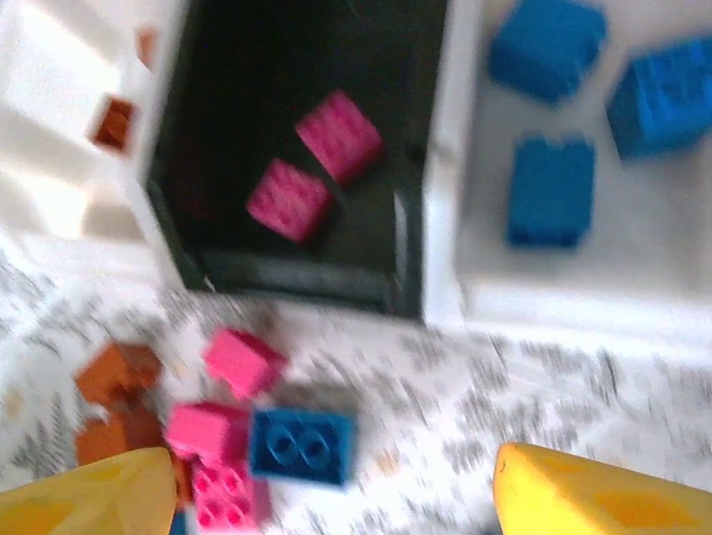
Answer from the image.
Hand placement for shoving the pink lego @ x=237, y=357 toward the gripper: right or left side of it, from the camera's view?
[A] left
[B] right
A
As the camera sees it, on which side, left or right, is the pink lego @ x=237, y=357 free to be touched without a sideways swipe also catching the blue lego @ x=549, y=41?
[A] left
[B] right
A
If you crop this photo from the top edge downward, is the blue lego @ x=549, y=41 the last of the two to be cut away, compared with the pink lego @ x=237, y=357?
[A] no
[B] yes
A
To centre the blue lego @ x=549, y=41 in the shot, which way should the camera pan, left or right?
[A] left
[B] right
B
